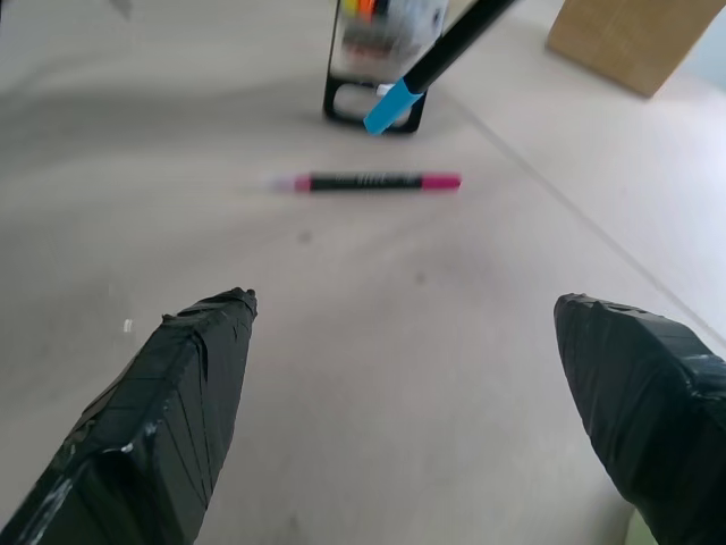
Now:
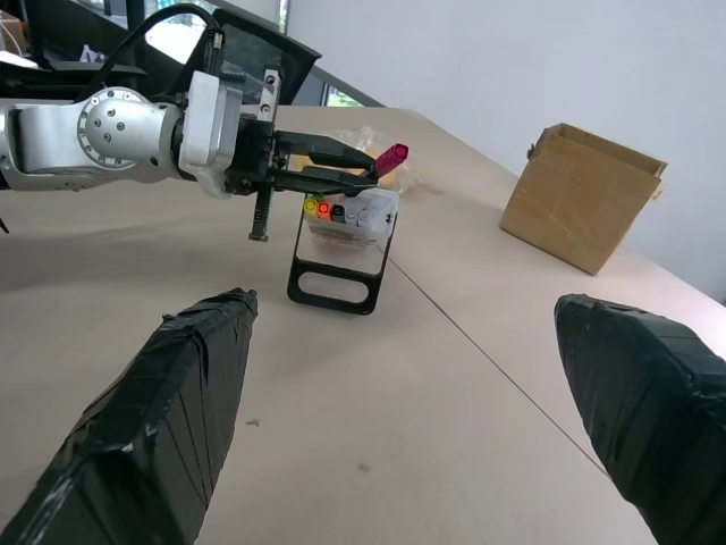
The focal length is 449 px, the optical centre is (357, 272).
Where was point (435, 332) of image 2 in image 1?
[482, 153]
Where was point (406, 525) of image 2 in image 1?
[468, 327]
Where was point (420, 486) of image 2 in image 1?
[478, 295]
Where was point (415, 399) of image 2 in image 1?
[467, 217]
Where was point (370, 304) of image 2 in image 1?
[412, 126]
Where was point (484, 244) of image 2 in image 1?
[529, 66]
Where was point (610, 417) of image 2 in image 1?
on the gripper
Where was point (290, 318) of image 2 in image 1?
[329, 139]
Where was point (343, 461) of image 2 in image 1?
[400, 273]
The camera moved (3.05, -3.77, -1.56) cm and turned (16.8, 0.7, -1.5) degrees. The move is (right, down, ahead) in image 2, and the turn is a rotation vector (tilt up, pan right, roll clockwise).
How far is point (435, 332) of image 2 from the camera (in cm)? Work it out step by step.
Same point in image 1: (482, 153)
Lens distortion: small
With the camera's turn undone = (482, 153) rotated by (-16.8, -0.7, 1.5) degrees = (473, 291)
Parallax in y = 291 − 332 = -41 px
Pixels from centre = 291 − 272 = 19 px
Depth = (focal length × move down − pixels from centre × move ahead) / parallax = (449 × (-3.77) − 19 × (-1.56)) / (-41) = (-1692.73 − (-29.64)) / (-41) = -1663.09 / (-41) = 40.6 cm
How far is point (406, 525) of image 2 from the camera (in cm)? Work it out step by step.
Same point in image 1: (468, 327)
Lens distortion: small
With the camera's turn undone = (468, 327) rotated by (-16.8, -0.7, 1.5) degrees = (468, 473)
Parallax in x = 468 − 406 = 62 px
Pixels from centre = 468 − 357 = 111 px
Depth = (focal length × move right − pixels from centre × move ahead) / parallax = (449 × 3.05 − 111 × (-1.56)) / 62 = (1369.45 − (-173.16)) / 62 = 1542.61 / 62 = 24.9 cm
